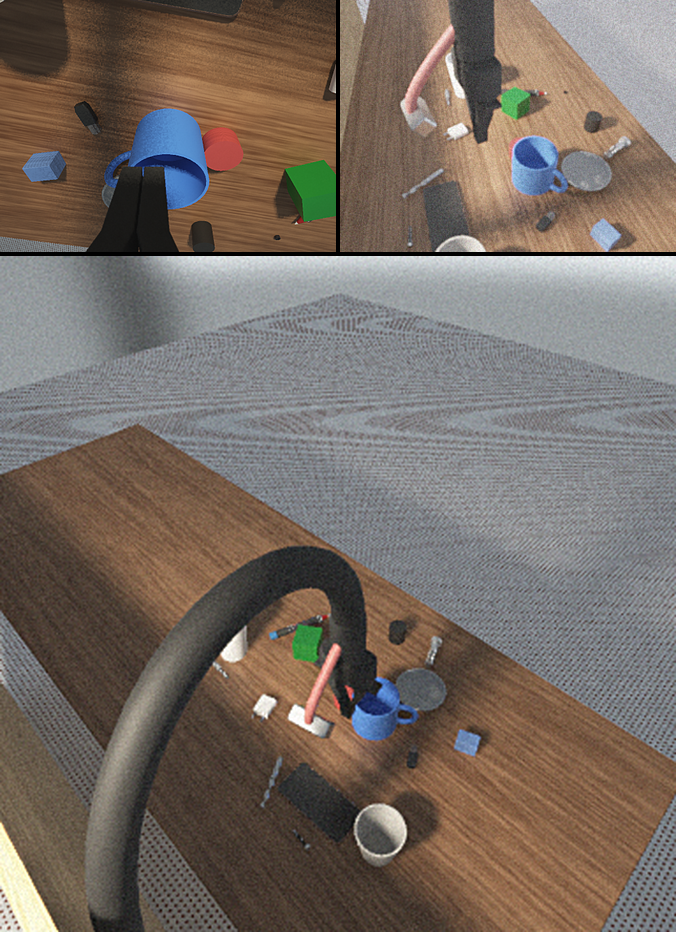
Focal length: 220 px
Judging by eye, the mug @ <169, 140> is 0.22m from the camera.
The real-world distance between pixel <266, 183> and the mug @ <169, 140> is approximately 0.21m.
Depth-wise, of the nut @ <277, 237> and the block @ <45, 166>, the nearer is the block.
The estimated depth of the cube @ <312, 190> from the camera is 0.29m.
Straight-line distance, the cube @ <312, 190> to the nut @ <277, 237>: 0.19m.
